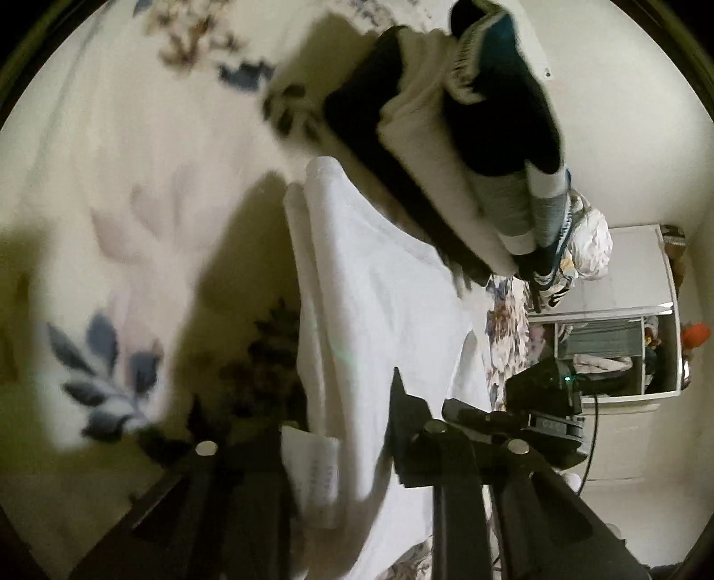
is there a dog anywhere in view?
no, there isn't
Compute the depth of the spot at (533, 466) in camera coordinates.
Roughly 62 mm from the viewpoint.
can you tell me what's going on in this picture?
a black gripper is at a folded white cloth on a floral bedspread, with a stack of folded clothes beside it and a cabinet in the background.
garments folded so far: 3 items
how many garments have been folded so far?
3 items
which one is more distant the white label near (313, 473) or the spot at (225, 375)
The farther one is the spot at (225, 375).
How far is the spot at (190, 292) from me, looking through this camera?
Approximately 93 mm.
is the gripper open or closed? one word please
open
